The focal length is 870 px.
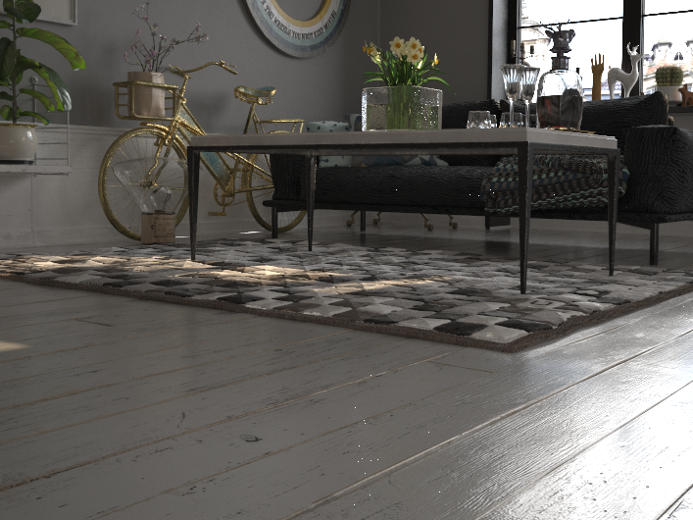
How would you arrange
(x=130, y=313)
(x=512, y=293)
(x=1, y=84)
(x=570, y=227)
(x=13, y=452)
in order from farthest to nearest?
(x=570, y=227) → (x=1, y=84) → (x=512, y=293) → (x=130, y=313) → (x=13, y=452)

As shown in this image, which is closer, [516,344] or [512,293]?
[516,344]

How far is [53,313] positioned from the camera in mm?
2274

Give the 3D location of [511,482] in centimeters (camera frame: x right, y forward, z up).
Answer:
(20, 105, -27)

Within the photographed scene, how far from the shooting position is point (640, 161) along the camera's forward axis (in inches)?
141

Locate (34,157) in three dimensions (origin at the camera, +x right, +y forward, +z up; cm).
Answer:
(-151, 426, 50)

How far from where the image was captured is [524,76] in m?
2.88

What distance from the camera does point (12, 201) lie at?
419 centimetres

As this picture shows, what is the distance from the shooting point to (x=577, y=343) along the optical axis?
1894 millimetres

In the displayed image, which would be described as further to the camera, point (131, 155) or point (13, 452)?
point (131, 155)

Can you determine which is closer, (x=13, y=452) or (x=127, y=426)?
(x=13, y=452)

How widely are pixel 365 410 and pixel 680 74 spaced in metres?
4.48

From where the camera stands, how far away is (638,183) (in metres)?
3.58

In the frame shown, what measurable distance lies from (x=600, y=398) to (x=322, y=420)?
0.47 meters

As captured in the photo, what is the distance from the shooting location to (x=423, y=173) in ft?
14.0

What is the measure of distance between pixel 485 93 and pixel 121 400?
4815mm

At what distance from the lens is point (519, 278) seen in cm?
298

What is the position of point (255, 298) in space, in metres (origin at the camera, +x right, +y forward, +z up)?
(-0.25, 2.39, -0.10)

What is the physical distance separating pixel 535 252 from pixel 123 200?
2190 millimetres

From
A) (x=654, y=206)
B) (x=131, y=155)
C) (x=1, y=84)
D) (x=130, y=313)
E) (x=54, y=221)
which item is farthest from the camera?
(x=131, y=155)

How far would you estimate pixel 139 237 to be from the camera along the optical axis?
14.9 feet

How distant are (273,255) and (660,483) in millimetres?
2707

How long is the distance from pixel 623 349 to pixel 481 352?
310mm
